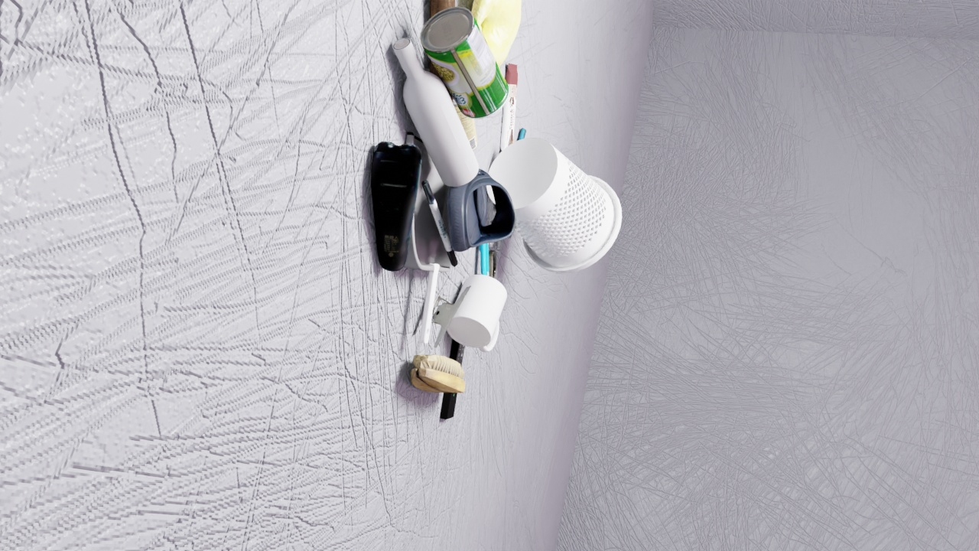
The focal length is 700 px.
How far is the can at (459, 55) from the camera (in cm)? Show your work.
Edge pixels: (438, 12), (491, 113)
Physical size parallel to the image plane ~ 13.5 cm
Size in the image = sqrt((491 - 438)**2 + (113 - 12)**2) = 114 px
Depth = focal length * physical size / size in the image = 700 * 13.5 / 114 = 82.9 cm
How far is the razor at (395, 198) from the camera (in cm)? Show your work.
Edge pixels: (396, 144), (389, 270)
Physical size parallel to the image plane ~ 14.3 cm
Size in the image = sqrt((396 - 389)**2 + (270 - 144)**2) = 126 px
Depth = focal length * physical size / size in the image = 700 * 14.3 / 126 = 79.4 cm
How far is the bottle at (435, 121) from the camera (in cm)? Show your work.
Edge pixels: (398, 39), (465, 184)
Physical size parallel to the image plane ~ 19.0 cm
Size in the image = sqrt((465 - 398)**2 + (184 - 39)**2) = 160 px
Depth = focal length * physical size / size in the image = 700 * 19.0 / 160 = 83.1 cm
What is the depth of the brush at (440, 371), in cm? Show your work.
Edge pixels: (409, 373), (463, 373)
Physical size parallel to the image plane ~ 7.8 cm
Size in the image = 463 - 409 = 54 px
Depth = focal length * physical size / size in the image = 700 * 7.8 / 54 = 101.1 cm
